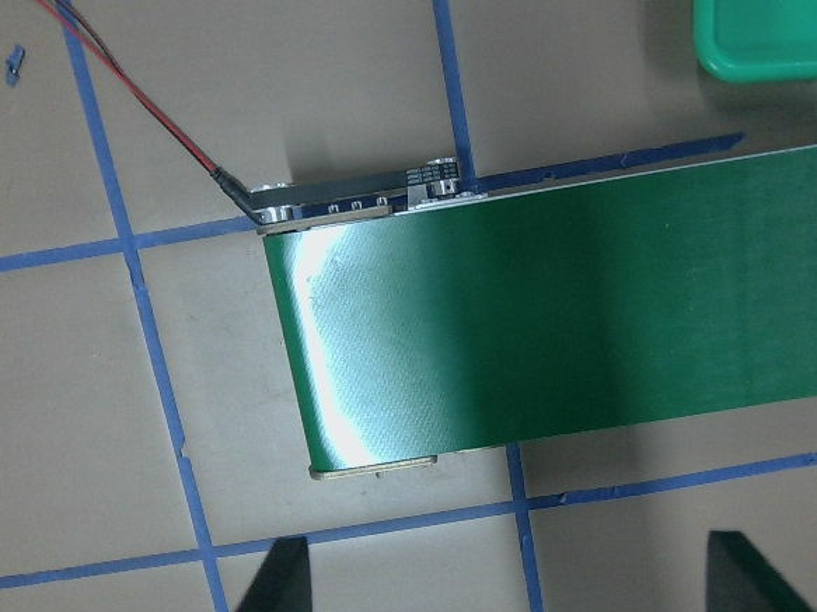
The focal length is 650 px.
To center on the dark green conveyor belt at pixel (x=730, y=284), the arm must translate right.
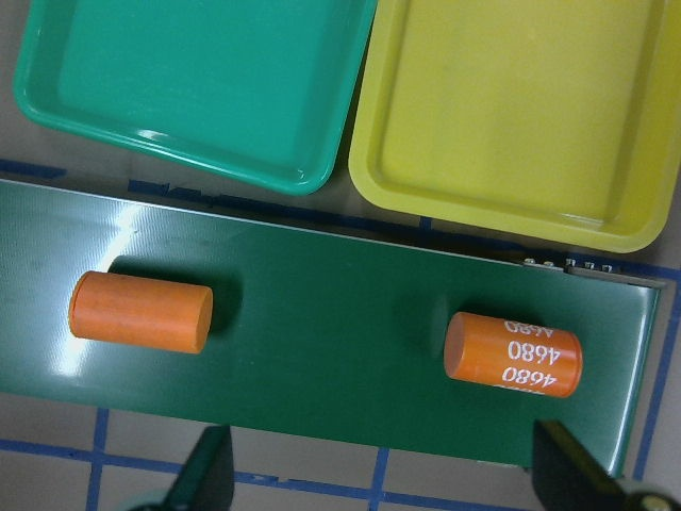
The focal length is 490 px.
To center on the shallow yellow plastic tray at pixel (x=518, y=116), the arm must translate right.
